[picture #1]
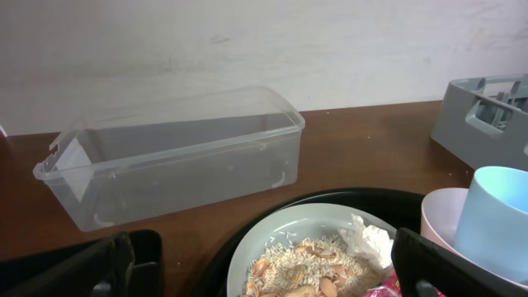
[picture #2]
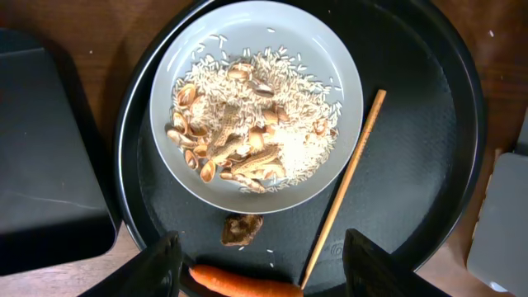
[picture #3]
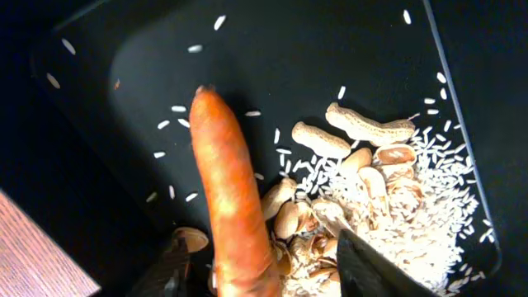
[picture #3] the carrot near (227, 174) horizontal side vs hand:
left
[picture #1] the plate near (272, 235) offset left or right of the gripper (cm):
right 0.9
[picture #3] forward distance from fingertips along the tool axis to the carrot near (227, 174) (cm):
2.2
